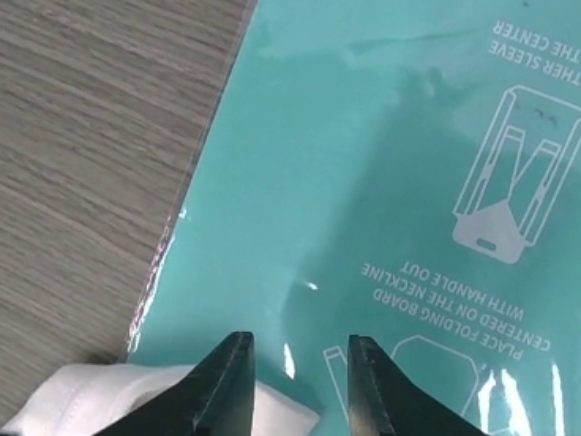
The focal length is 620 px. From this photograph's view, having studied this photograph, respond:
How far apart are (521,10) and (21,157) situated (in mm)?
151

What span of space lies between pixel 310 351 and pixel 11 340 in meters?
0.10

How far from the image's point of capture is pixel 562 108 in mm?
161

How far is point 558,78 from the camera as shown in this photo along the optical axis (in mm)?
161

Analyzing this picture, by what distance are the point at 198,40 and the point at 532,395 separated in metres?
0.14

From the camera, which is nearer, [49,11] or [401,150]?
[401,150]

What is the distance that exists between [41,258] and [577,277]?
0.515ft

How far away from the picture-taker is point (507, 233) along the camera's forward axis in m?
0.16

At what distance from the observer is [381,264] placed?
0.562ft

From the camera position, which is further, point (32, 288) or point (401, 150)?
point (32, 288)

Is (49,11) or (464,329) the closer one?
(464,329)

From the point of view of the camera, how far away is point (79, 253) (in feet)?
0.63

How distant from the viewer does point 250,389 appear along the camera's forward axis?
0.13m

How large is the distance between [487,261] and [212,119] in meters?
0.09

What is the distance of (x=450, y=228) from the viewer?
167mm

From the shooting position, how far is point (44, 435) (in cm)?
17.2

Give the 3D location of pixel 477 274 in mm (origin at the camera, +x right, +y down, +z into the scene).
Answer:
(51, 15, 166)

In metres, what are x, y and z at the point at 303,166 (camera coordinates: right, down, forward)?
(0.004, -0.014, 0.176)

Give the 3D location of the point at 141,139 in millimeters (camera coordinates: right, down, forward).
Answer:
(-44, -23, 186)

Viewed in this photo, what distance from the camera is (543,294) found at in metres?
0.16

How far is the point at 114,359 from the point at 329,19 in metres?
0.12
